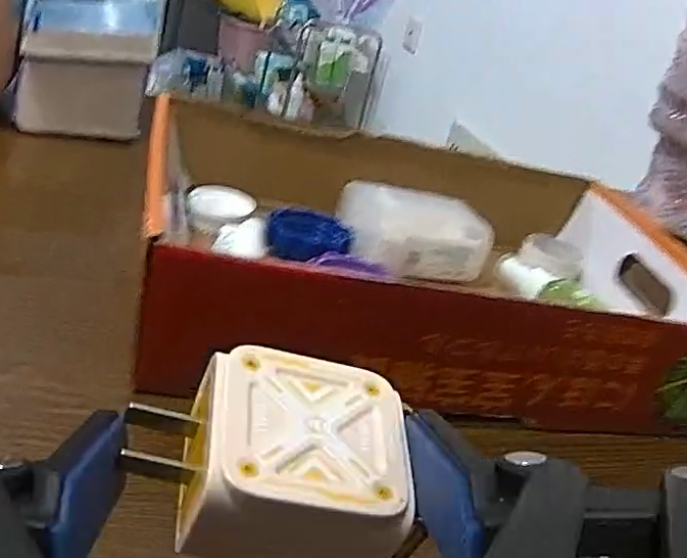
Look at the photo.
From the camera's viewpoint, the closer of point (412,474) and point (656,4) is point (412,474).
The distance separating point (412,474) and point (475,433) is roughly 0.216 meters.
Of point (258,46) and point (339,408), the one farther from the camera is point (258,46).
